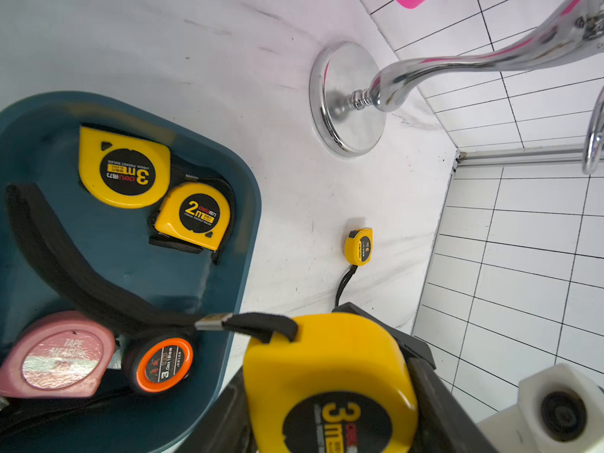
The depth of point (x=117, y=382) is 9.7 in.
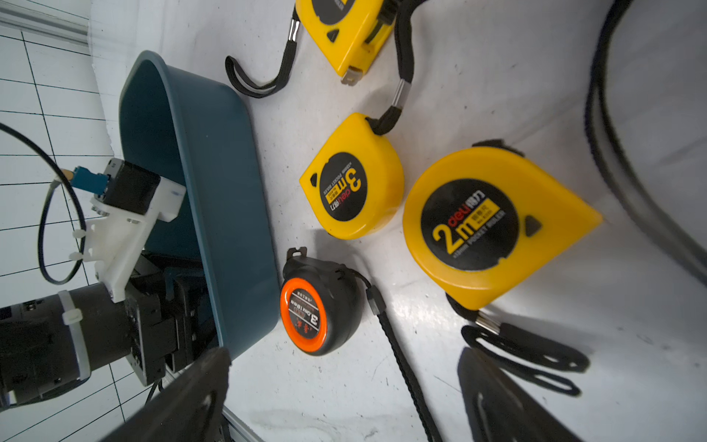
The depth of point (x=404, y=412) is 6.6 in.
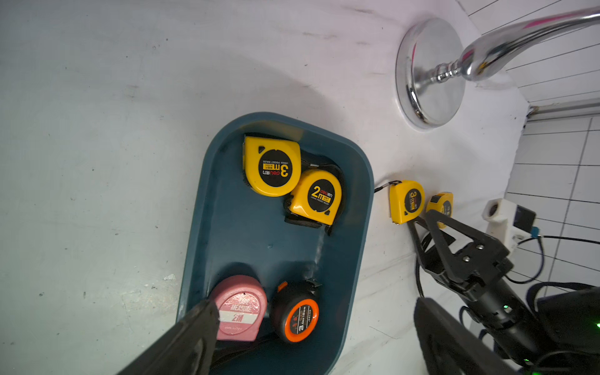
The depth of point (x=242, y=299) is 8.3 in.
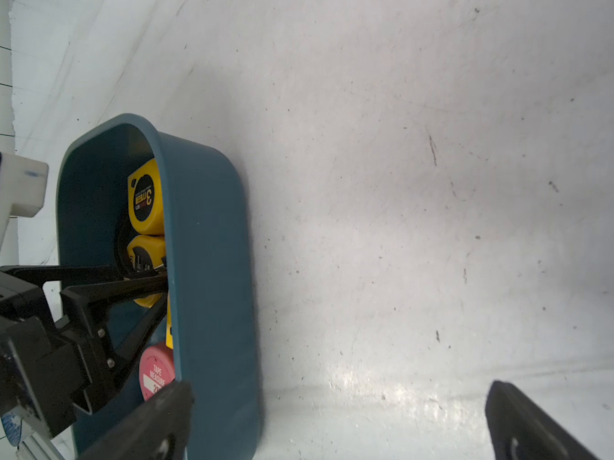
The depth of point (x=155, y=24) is 11.6 in.
